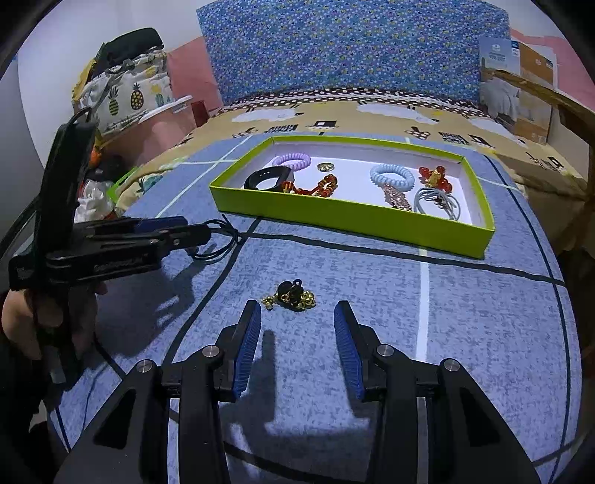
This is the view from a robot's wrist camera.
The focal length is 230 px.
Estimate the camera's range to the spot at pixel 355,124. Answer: 62.8 cm
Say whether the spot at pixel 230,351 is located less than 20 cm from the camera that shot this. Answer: Yes
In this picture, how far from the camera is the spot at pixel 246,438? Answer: 9.3 cm
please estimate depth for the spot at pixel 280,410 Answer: 10.4 cm
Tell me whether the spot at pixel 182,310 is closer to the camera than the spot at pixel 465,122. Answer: Yes
